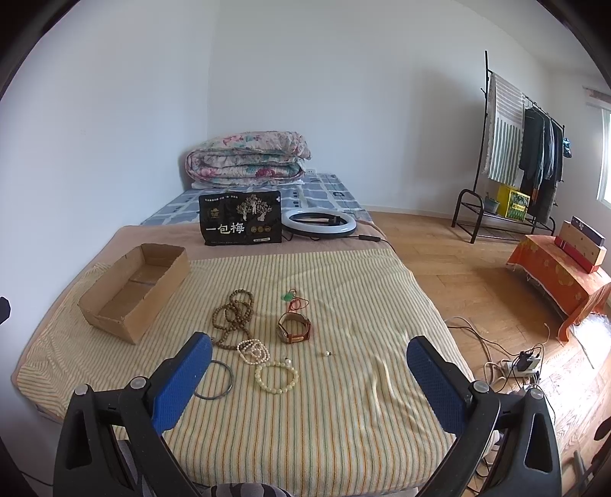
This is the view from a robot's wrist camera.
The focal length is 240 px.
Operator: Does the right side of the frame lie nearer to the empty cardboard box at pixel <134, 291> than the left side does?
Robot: no
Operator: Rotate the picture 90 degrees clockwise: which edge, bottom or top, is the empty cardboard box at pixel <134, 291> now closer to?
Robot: top
